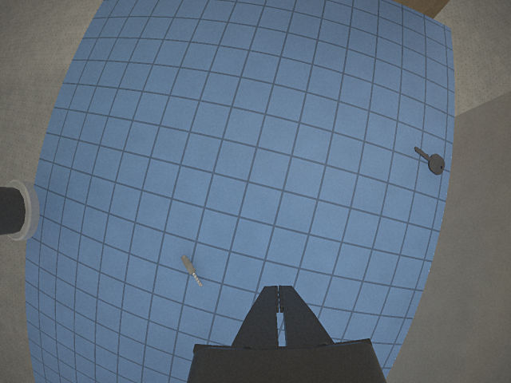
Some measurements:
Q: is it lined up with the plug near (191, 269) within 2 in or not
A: no
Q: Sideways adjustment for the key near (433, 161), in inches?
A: right: 7.9 in
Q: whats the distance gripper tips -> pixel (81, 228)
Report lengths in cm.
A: 26.5 cm
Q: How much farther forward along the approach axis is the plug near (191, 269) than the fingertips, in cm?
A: 9.1 cm
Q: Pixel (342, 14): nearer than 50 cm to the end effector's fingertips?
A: yes
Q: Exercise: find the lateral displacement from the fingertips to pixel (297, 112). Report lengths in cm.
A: right: 2.8 cm
